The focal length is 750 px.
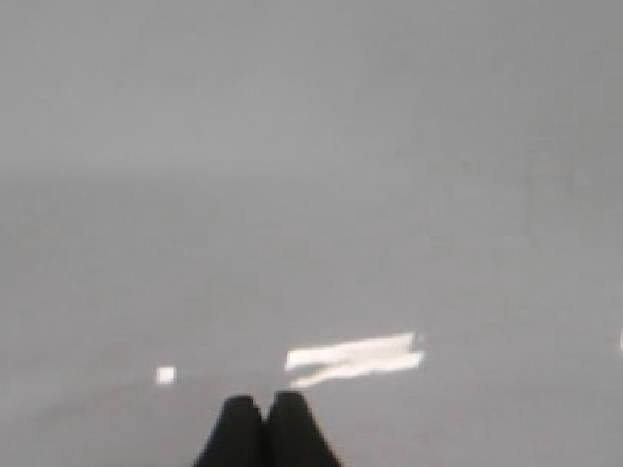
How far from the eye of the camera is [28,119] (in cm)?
17.0

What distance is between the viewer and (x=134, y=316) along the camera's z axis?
0.556 ft

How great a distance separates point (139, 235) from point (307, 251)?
39mm

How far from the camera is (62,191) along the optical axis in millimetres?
170

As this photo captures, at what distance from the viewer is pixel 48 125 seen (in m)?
0.17

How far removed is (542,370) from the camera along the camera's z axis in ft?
0.58

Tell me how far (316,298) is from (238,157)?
37 millimetres

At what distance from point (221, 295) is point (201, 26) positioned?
0.06 metres

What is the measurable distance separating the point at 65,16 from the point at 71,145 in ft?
0.10

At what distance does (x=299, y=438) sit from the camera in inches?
3.80

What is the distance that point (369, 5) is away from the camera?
17.9 cm

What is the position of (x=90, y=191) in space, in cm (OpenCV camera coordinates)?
(-5.1, -1.0, 17.0)

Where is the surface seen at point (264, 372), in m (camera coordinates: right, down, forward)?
(-0.011, 0.032, 0.172)

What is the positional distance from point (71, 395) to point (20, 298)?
0.081 ft

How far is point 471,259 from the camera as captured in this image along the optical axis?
7.00 inches

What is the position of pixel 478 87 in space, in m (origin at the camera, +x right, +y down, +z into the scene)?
(0.039, -0.034, 0.180)

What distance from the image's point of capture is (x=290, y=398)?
0.351 feet

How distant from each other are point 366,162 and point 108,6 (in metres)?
0.07
